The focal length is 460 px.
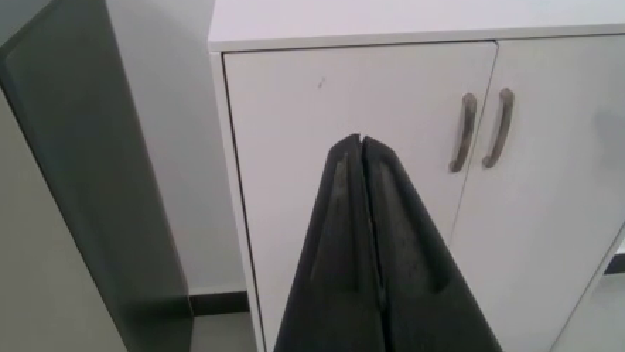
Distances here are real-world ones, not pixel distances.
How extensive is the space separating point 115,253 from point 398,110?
0.420 metres

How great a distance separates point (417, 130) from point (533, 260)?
323 mm

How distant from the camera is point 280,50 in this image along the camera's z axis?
0.408 m

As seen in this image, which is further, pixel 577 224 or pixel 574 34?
pixel 577 224

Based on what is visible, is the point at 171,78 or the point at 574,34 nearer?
the point at 574,34

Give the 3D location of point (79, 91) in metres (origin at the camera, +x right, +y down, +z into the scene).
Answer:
(-0.271, -0.099, 0.536)

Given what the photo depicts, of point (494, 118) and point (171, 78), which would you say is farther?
point (171, 78)

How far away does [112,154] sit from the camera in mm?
631

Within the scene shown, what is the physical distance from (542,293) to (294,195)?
0.460 meters

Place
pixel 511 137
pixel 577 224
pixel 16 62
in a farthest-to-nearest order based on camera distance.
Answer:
pixel 577 224 → pixel 511 137 → pixel 16 62

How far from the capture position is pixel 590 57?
0.444 m

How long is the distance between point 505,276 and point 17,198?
634mm

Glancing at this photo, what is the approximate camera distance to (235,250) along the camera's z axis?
947 mm

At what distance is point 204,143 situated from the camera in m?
0.785

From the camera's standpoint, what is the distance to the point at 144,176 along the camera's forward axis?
30.23 inches

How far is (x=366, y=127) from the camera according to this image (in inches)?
18.14

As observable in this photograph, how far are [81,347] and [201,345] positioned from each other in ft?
1.237

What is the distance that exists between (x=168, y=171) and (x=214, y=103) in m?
0.165

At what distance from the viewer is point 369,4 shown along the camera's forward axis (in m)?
0.465

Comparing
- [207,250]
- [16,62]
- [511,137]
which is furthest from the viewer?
[207,250]

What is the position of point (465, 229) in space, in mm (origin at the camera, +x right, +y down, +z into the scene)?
(199, 70, 591)

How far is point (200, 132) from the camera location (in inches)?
30.34

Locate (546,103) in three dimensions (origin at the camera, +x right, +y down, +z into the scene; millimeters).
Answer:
(247, -76, 475)
